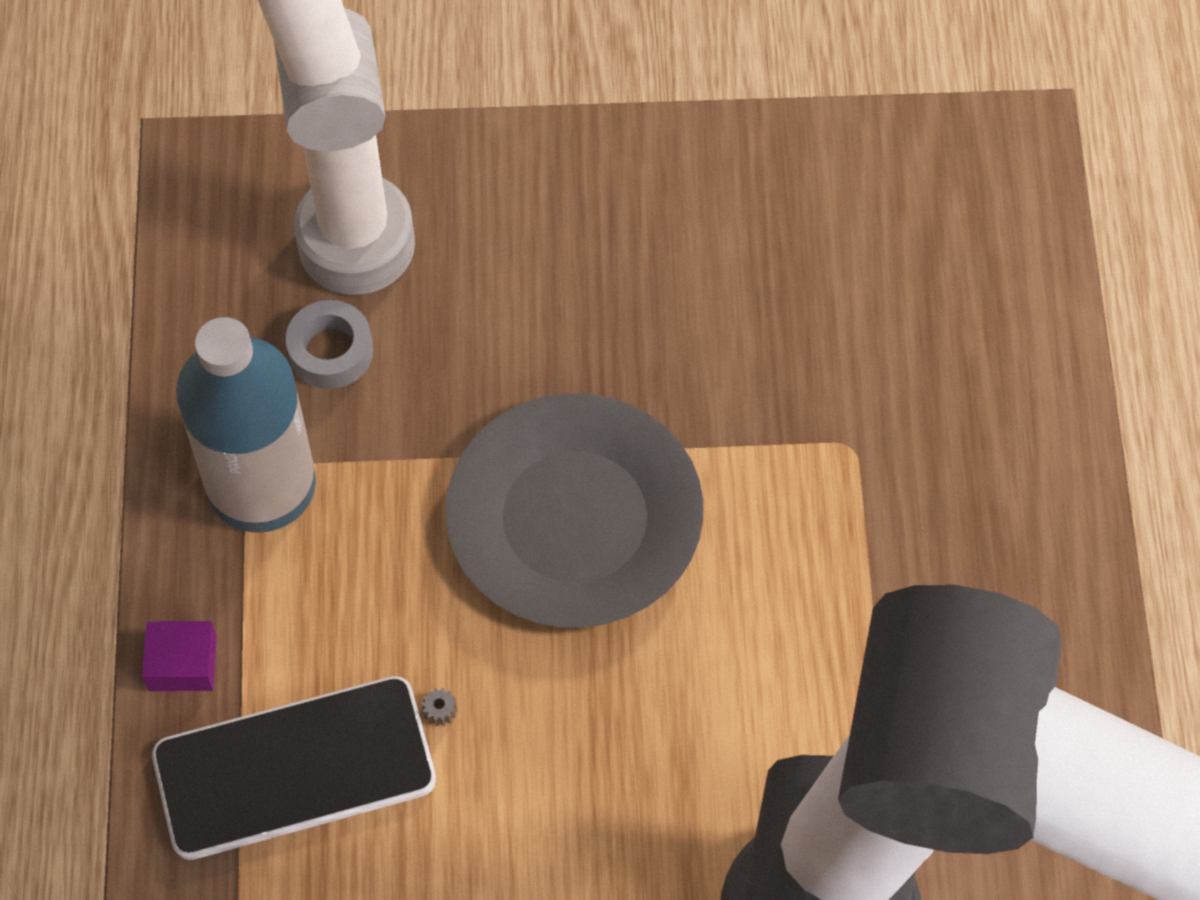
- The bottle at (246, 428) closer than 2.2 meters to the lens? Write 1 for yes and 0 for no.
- 1
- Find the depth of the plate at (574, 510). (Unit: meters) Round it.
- 1.6 meters
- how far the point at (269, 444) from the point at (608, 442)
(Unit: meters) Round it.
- 0.2 meters
